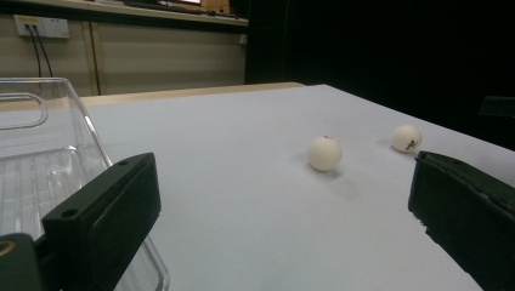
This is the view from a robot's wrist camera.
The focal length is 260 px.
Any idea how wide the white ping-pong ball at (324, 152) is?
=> approx. 1.4 inches
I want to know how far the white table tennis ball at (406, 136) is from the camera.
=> approx. 14.5 inches
